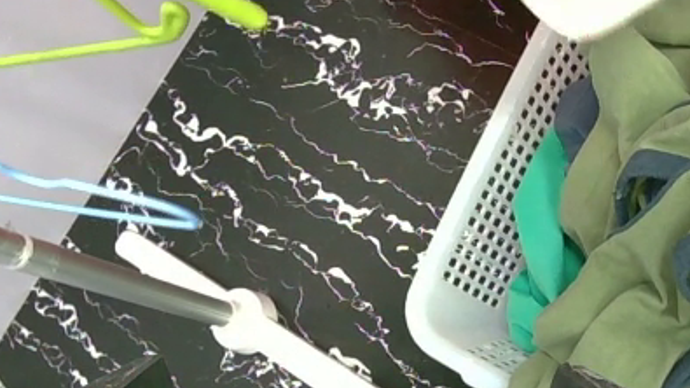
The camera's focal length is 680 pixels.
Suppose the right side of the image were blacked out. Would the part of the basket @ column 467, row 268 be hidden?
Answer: yes
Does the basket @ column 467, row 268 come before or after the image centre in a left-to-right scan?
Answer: after
